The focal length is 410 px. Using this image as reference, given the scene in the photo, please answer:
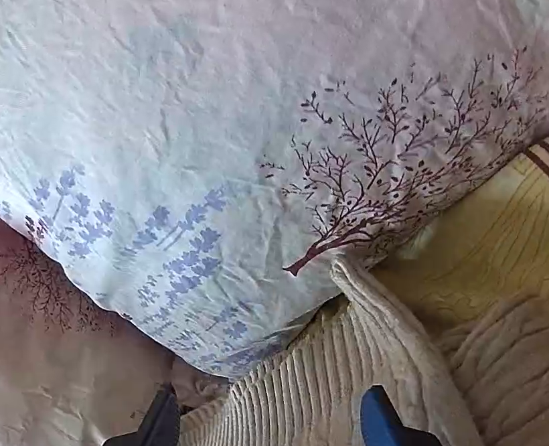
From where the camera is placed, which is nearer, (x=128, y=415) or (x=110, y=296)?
(x=110, y=296)

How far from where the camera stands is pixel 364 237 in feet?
0.587

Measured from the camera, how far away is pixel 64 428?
0.272 metres

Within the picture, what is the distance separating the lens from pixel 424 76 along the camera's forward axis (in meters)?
0.126

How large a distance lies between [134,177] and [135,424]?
8.89 inches

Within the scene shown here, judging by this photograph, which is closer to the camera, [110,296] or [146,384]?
[110,296]

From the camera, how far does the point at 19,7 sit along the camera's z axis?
0.113 m

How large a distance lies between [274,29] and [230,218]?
78 mm

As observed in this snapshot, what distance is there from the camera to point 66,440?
0.901ft

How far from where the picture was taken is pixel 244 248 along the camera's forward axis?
17.9cm

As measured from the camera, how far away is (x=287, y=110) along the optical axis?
134mm

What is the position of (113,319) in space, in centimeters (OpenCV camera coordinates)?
(-12.4, 7.0, 29.3)

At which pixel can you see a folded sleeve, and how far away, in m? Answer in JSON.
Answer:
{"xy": [519, 380], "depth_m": 0.102}

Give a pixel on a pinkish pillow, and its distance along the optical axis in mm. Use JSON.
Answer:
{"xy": [3, 340], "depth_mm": 249}

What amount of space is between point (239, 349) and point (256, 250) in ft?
0.281

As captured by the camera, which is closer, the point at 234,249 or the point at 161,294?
the point at 234,249

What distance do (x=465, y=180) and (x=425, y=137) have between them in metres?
0.031

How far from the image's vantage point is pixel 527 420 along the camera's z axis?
9.3 centimetres

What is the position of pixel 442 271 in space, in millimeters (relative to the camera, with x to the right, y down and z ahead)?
(76, 20, 176)
